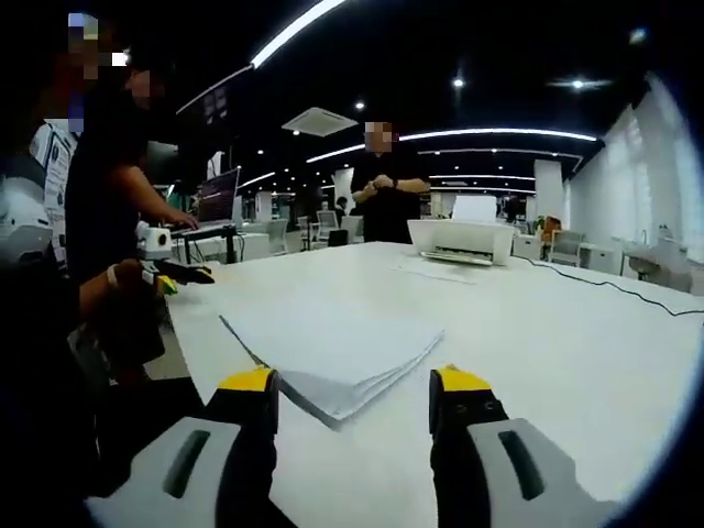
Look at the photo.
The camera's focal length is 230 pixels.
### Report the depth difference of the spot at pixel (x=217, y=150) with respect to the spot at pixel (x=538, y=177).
roughly -2.876 m

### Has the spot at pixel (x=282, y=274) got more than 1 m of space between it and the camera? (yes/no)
no

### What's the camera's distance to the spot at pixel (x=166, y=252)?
roughly 0.359 m

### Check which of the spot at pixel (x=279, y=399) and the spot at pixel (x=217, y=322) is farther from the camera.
the spot at pixel (x=217, y=322)

